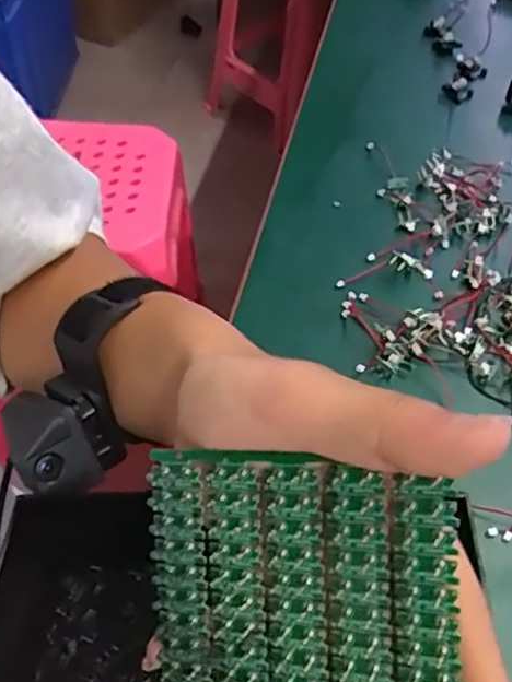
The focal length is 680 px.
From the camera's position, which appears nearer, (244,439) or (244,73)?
(244,439)

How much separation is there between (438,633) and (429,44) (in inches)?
26.86

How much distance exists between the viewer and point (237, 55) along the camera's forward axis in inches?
70.99

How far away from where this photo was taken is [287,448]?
181 mm

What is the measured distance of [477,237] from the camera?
1.655ft

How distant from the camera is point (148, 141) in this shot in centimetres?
102.0

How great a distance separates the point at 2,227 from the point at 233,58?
1643 mm

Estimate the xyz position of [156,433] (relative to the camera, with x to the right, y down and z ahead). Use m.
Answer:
(-0.040, 0.038, 0.273)

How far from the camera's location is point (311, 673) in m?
0.18

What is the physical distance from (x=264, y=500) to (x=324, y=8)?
1485mm

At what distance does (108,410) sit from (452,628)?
0.16 m

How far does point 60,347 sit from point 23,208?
6.2cm

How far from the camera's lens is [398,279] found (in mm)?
482

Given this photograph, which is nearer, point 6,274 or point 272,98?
point 6,274

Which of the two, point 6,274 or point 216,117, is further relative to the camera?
point 216,117

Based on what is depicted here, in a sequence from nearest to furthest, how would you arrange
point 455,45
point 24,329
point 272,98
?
point 24,329, point 455,45, point 272,98

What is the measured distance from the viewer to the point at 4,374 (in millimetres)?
339

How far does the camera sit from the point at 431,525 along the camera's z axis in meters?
0.17

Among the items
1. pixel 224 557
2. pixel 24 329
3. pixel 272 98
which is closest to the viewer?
pixel 224 557

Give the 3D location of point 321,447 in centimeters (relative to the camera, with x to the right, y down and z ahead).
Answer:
(1.7, 2.8, 17.6)

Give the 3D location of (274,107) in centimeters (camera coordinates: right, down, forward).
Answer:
(4.5, -58.6, 176.1)

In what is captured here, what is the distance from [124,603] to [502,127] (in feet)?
1.73

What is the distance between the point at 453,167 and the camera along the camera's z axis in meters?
0.55
